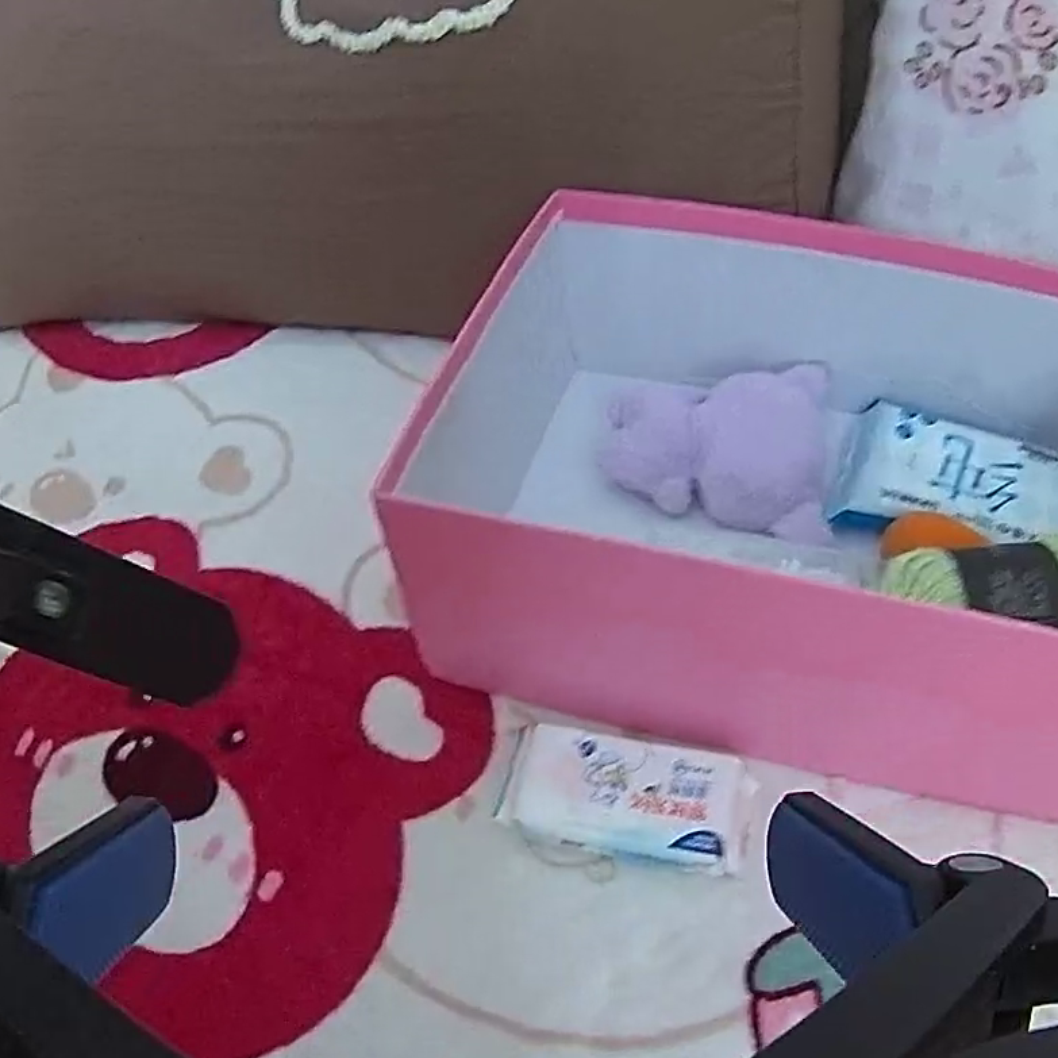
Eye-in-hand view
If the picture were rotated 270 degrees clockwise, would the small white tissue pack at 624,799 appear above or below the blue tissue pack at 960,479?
Below
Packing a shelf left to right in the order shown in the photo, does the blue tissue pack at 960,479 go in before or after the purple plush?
After
